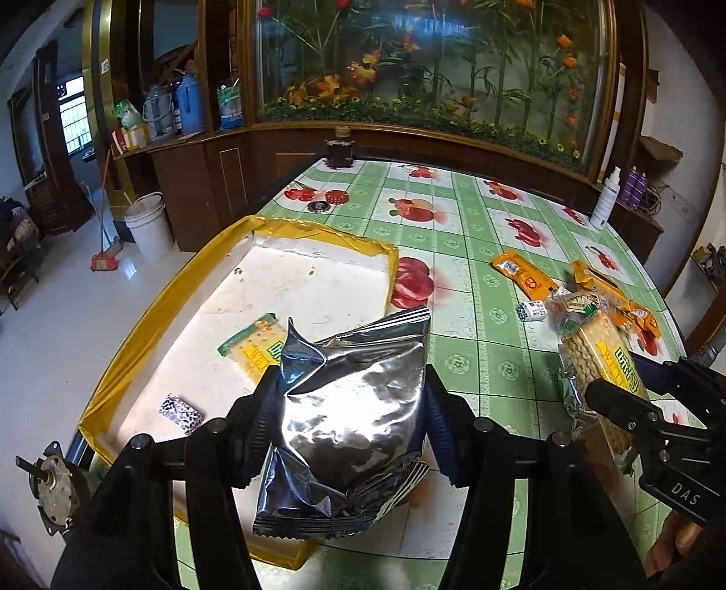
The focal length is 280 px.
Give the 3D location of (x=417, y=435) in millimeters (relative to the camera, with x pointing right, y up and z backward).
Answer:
(24, -49, -89)

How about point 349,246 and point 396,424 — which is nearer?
point 396,424

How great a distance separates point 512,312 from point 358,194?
323 millimetres

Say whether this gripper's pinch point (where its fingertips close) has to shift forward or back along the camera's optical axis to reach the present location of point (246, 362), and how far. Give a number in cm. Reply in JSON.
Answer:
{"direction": "forward", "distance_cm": 7.1}

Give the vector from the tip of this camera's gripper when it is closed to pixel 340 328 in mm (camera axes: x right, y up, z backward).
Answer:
(-7, 7, -122)

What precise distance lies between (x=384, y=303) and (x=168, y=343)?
0.704 feet

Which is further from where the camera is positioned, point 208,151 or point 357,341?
point 208,151

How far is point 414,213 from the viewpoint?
42.3cm

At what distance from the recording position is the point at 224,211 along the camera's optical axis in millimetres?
1395

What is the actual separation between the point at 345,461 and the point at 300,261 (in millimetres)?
259

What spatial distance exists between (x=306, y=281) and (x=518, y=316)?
237 mm

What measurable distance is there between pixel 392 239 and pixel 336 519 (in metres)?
0.34

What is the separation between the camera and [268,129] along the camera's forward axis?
1.14m

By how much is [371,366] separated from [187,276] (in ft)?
0.71

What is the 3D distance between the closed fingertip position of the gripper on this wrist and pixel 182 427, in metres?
0.14

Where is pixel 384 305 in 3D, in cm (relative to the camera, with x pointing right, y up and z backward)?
(3.4, -0.7, -27.1)

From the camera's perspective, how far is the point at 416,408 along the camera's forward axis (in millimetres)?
93

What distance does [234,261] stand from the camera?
0.30 meters

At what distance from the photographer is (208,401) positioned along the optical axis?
0.19 meters

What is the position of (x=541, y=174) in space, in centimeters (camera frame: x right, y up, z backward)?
(93.0, 59.5, -102.1)

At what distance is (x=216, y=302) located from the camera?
268mm

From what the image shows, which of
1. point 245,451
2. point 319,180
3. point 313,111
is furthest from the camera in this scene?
point 313,111

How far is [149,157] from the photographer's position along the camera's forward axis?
1.38m

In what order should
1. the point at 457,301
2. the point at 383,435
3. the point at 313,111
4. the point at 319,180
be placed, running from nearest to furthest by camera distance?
the point at 383,435
the point at 457,301
the point at 319,180
the point at 313,111

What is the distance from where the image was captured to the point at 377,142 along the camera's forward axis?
1.13 m

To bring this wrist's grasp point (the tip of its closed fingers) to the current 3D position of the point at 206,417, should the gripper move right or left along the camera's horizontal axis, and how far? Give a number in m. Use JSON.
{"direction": "left", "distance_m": 0.111}

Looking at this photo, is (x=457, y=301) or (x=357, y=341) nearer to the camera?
(x=357, y=341)
